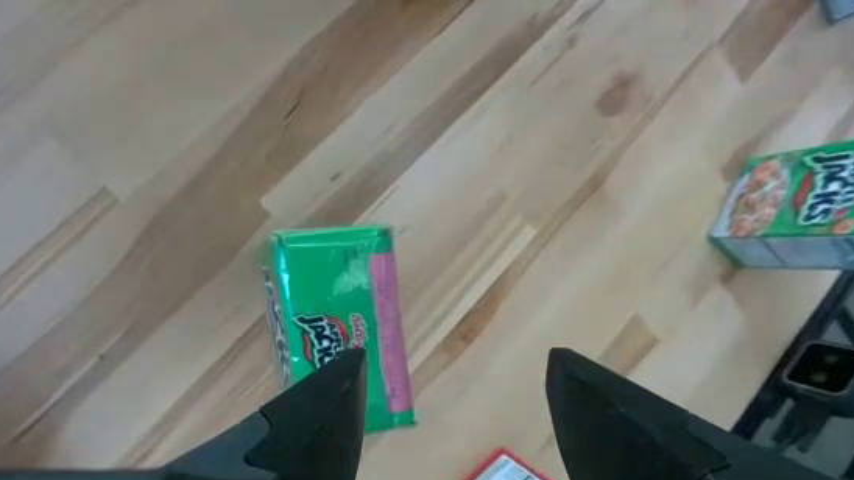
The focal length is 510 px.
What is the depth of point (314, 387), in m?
0.084
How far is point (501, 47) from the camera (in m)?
0.314
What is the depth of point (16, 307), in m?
0.239
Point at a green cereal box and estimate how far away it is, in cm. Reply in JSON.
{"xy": [817, 208], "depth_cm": 31.2}
